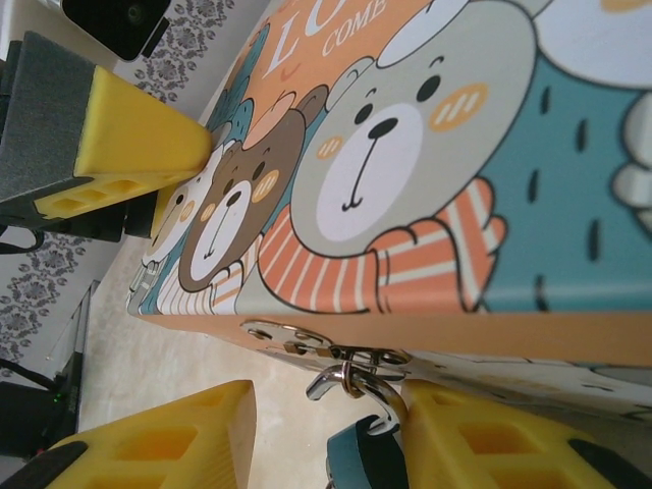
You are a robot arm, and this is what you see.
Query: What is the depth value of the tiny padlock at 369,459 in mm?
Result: 92 millimeters
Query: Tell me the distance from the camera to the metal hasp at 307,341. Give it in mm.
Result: 75 millimeters
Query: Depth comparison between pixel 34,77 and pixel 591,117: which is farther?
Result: pixel 34,77
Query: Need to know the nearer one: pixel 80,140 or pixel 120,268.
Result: pixel 80,140
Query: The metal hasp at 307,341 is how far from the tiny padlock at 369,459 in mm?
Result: 38 millimeters
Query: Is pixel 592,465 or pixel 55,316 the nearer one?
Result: pixel 592,465
